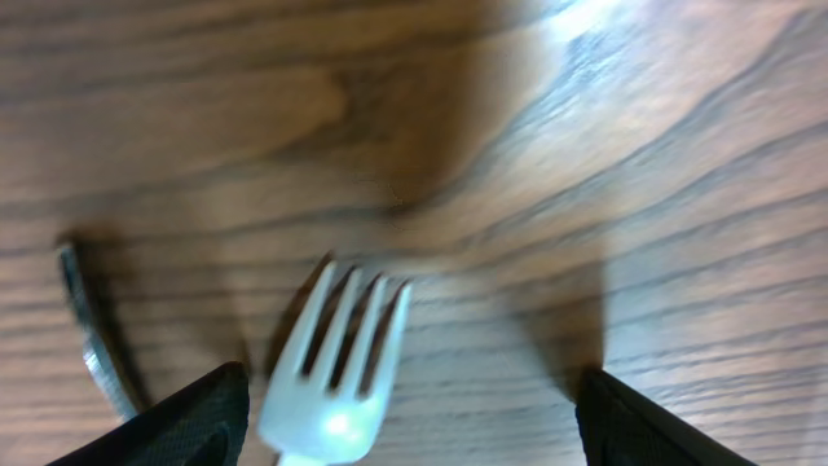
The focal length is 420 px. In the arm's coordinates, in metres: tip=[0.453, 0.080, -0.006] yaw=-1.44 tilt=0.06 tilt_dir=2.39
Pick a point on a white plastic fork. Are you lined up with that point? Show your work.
White plastic fork: at (320, 421)
Going straight down, the gripper lands at: (411, 376)
Gap right in the picture ≈ -0.018 m
Gap up in the picture ≈ -0.003 m
Picture right, in the arm's axes = (cos(yaw), sin(yaw)) = (cos(-1.44), sin(-1.44)) = (0.130, -0.991)
Picture up, in the arm's axes = (-sin(yaw), cos(yaw)) = (0.991, 0.130)
Move = gap right · picture right + gap up · picture up = -0.018 · (0.130, -0.991) + (-0.003) · (0.991, 0.130) = (-0.005, 0.017) m
New position = tip + move = (0.453, 0.080) + (-0.005, 0.017) = (0.448, 0.097) m
Length of the move = √((-0.005)² + 0.017²) = 0.018 m
Lined up (within 0.02 m)? 0.018 < 0.02, so yes
